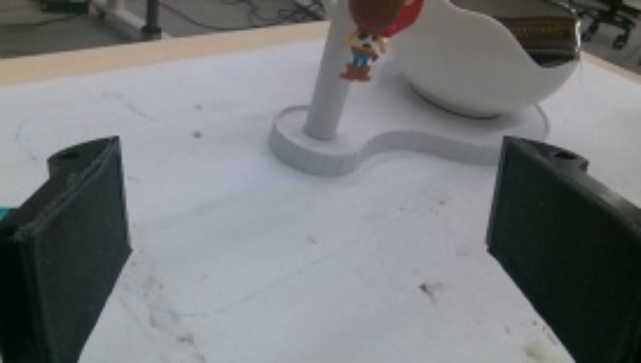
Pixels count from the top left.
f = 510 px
Prompt: Which one is deeper in the image, the surface at (586, 36) or the surface at (265, 193)?
Response: the surface at (586, 36)

Prompt: Determine whether the surface at (52, 1) is positioned at a distance of less than 410 cm from the camera.
Response: yes

Prompt: What is the true 3D distance from the surface at (380, 160) to the surface at (183, 139)?
Response: 12.5 cm

